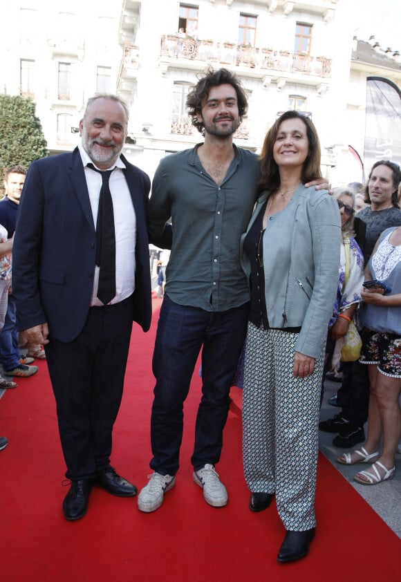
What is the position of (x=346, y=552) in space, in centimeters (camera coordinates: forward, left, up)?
(211, -69, -125)

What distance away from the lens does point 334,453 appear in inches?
121

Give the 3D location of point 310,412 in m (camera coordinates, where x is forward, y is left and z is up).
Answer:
(2.10, -0.52, -0.58)

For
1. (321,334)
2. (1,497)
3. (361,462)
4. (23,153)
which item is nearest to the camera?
(321,334)

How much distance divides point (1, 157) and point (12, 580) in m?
16.9

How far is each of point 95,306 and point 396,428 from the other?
6.29 feet

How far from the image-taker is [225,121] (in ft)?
7.66

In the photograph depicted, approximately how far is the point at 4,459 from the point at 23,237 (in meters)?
1.51

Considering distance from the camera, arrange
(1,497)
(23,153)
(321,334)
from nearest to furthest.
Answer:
(321,334) < (1,497) < (23,153)

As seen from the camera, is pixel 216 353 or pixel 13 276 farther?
pixel 216 353

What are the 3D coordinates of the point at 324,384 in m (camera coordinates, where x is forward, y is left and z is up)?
(4.55, -1.27, -0.96)

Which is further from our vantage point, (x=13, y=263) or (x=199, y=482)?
(x=199, y=482)

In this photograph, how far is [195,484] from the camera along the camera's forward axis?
263 centimetres

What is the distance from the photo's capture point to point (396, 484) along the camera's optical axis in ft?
8.80

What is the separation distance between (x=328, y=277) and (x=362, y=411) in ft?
5.26

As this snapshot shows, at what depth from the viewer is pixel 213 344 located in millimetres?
2498

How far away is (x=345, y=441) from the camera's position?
3.14m

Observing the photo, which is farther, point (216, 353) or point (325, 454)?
point (325, 454)

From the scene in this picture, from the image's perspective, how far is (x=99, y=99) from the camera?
88.9 inches

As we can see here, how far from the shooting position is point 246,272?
2389mm

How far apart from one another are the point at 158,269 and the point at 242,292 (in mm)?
7353

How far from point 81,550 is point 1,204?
3051 millimetres

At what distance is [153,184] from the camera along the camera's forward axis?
243cm
